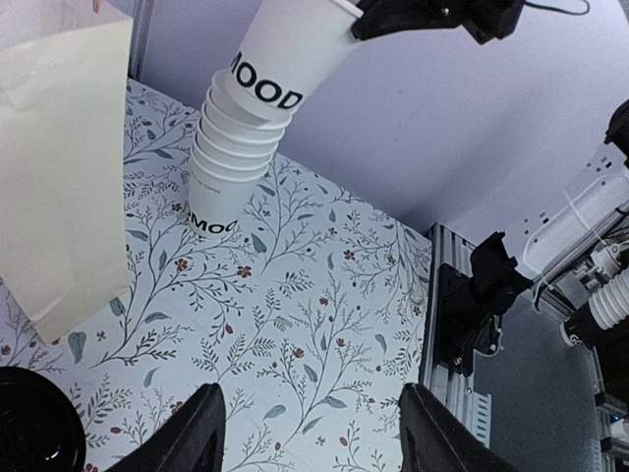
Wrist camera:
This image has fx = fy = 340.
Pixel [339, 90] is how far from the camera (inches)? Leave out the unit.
21.6
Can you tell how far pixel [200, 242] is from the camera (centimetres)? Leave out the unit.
39.4
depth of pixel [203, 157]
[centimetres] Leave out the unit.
31.1
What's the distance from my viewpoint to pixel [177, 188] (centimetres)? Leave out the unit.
43.8
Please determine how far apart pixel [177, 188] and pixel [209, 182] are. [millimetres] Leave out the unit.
135
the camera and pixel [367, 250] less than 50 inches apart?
yes
